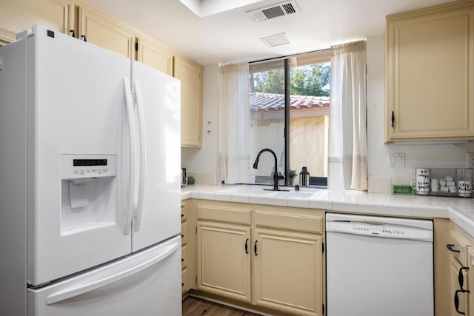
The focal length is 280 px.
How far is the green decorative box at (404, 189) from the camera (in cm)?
218.6
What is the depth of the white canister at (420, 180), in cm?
208.4
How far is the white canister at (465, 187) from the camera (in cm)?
195.8
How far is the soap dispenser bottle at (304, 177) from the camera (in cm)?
266.2
